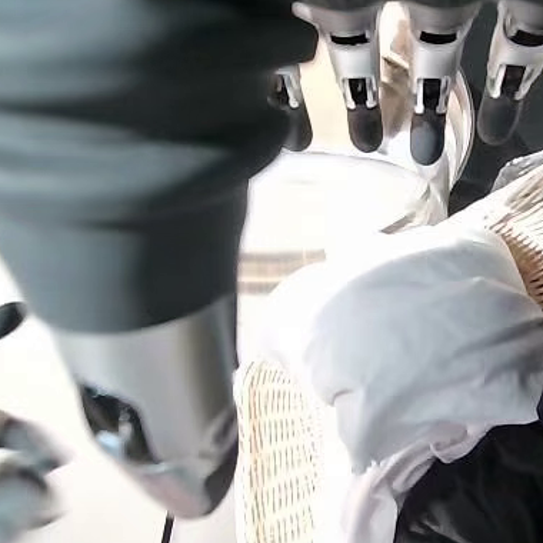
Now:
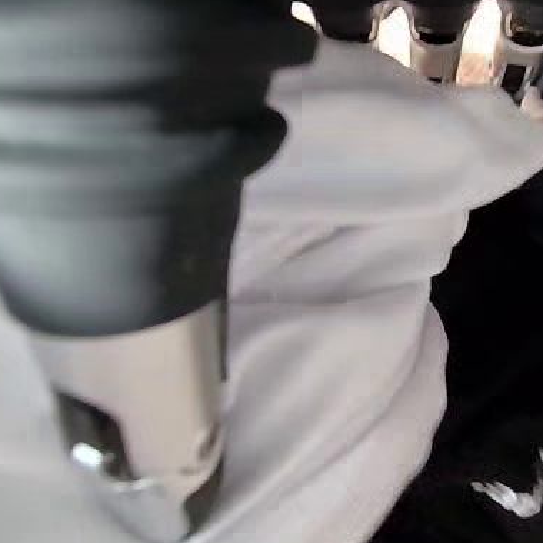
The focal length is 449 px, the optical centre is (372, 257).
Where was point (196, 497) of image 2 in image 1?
on the gripper
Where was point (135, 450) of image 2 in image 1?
on the gripper
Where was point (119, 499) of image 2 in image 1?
on the gripper
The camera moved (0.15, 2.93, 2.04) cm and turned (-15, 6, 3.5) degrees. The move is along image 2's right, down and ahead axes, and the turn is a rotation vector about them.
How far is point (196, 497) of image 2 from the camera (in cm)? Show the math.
Match in image 1: it moves with the camera, so can't triangulate
Depth by eye ≈ 8.2 cm
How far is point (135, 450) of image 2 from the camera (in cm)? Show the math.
Match in image 1: it moves with the camera, so can't triangulate
Depth by eye ≈ 7.0 cm
